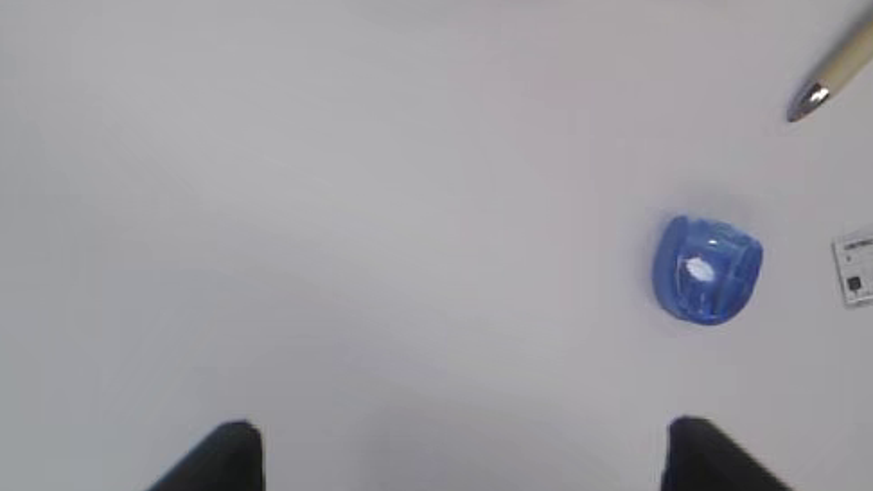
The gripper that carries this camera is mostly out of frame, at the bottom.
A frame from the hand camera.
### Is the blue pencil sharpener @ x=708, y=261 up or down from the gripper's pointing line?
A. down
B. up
A. down

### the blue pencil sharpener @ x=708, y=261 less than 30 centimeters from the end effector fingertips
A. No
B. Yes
B. Yes

